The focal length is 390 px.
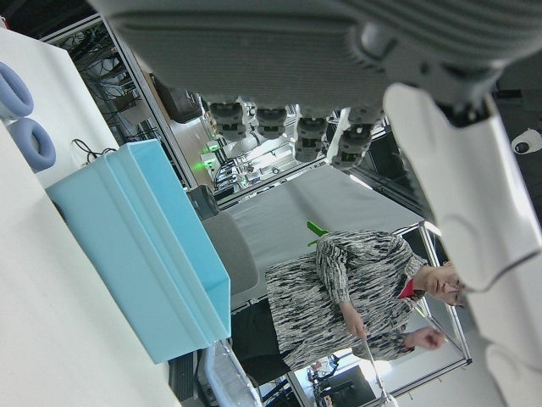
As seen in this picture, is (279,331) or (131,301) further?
(279,331)

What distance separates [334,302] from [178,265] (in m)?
1.102

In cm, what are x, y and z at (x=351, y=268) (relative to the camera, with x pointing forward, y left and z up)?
(167.2, -33.6, -28.4)

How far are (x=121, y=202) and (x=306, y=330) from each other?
1.151m

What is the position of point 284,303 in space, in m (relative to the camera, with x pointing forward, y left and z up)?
(1.562, -0.047, -0.407)

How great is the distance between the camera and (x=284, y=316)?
1.531 metres

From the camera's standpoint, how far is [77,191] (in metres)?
0.524

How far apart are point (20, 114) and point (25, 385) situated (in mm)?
430

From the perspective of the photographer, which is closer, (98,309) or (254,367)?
(98,309)

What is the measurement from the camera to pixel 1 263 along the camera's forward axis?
1.242ft

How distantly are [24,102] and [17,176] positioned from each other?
0.223 m

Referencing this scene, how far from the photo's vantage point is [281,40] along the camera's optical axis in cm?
7.4

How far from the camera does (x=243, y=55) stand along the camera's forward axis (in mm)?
78

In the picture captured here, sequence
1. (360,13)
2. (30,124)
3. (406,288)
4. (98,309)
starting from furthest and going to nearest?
1. (406,288)
2. (30,124)
3. (98,309)
4. (360,13)

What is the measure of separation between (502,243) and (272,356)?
1.563 metres

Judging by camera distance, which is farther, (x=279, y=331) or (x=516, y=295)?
(x=279, y=331)

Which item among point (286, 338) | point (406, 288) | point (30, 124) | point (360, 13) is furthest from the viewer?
point (406, 288)

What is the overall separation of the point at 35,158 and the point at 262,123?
54.4 centimetres

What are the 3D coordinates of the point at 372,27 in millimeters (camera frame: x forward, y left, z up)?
(69, -18, 31)

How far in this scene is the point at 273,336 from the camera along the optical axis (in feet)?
4.973

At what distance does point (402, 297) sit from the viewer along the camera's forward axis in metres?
1.680

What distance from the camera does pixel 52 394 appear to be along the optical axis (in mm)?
365

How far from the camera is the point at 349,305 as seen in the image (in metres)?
1.506
